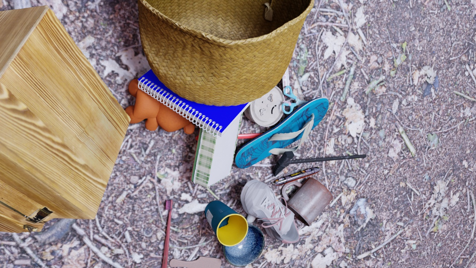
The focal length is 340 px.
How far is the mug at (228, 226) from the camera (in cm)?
82.9
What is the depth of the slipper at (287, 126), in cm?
87.4
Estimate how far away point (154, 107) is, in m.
0.70
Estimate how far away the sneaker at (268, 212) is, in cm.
86.7
